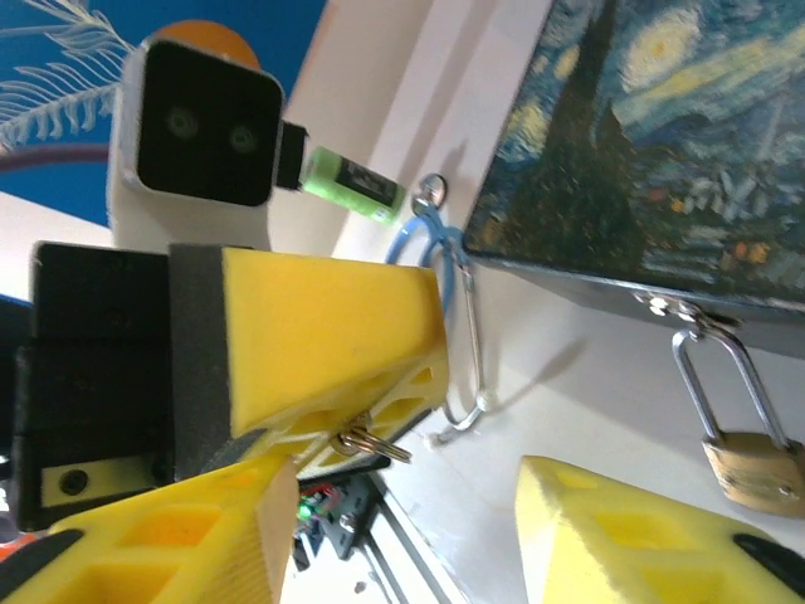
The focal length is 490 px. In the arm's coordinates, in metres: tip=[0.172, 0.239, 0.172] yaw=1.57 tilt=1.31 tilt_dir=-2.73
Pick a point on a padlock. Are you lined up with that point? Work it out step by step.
Padlock: pixel (759, 468)
Spot straight below the gripper: (407, 479)
Gap right in the picture ≈ 0.004 m
Gap up in the picture ≈ 0.025 m
Picture right, in the arm's axes = (cos(yaw), sin(yaw)) = (cos(1.57), sin(1.57)) = (0.001, 1.000)
Picture up, in the arm's axes = (-sin(yaw), cos(yaw)) = (-1.000, 0.001)
Move = gap right · picture right + gap up · picture up = 0.004 · (0.001, 1.000) + 0.025 · (-1.000, 0.001) = (-0.025, 0.004) m
Goal = tip + move = (0.172, 0.239) + (-0.025, 0.004) = (0.147, 0.243) m
Distance to move = √((-0.025)² + 0.004²) = 0.025 m
Lined up (within 0.02 m)? 0.025 ≥ 0.02, so no
